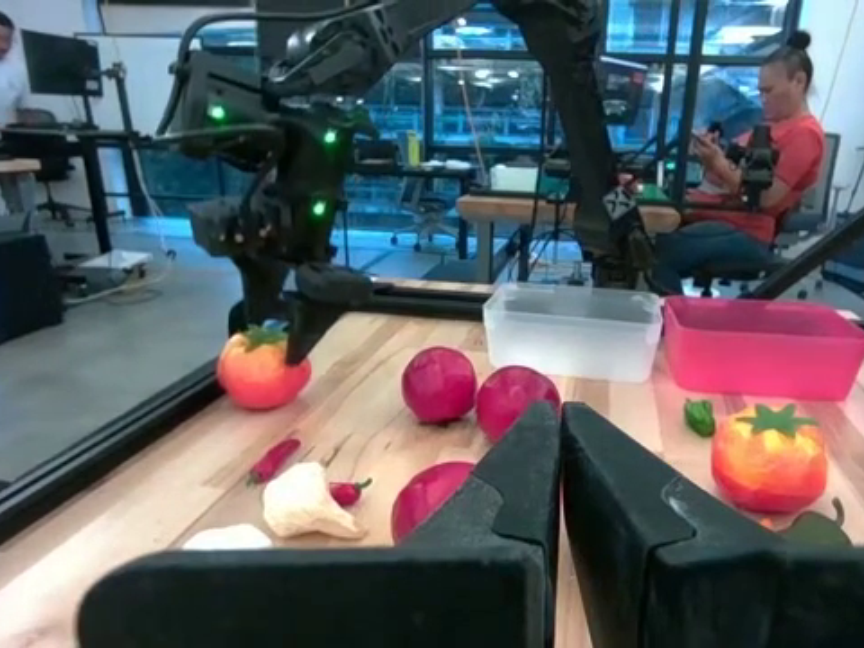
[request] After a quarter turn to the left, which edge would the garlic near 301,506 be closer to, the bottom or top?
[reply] bottom
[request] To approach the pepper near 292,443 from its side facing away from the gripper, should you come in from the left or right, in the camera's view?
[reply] left
